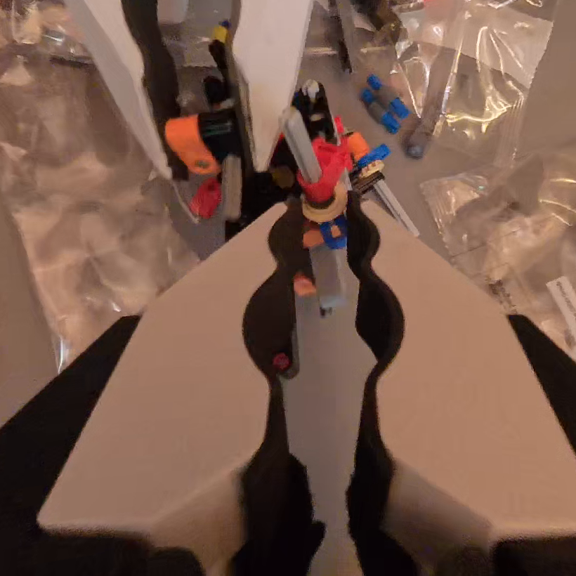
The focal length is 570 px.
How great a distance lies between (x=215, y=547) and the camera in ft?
0.24

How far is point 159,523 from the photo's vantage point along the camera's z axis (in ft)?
0.22

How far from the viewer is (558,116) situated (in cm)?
24.7

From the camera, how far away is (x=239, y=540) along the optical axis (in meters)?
0.07

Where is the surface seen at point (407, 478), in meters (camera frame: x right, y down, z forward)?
(0.015, 0.023, 0.069)

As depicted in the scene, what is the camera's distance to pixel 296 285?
0.17 m

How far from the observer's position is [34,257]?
20.8cm

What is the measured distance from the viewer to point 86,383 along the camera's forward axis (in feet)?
0.28

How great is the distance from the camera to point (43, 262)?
208mm

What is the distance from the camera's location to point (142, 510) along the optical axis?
0.07 meters
